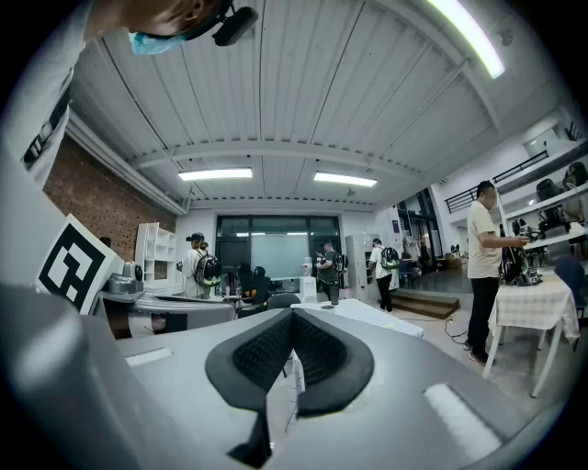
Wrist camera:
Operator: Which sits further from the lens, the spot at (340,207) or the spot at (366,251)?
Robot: the spot at (340,207)
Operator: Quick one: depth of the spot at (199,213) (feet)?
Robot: 11.2 feet
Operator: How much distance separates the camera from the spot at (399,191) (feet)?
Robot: 10.3 feet
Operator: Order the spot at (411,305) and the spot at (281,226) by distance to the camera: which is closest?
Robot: the spot at (411,305)
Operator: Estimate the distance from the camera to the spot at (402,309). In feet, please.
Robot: 7.7 feet
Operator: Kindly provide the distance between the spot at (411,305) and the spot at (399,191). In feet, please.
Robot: 9.3 feet
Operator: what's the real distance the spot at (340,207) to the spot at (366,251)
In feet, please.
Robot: 4.9 feet
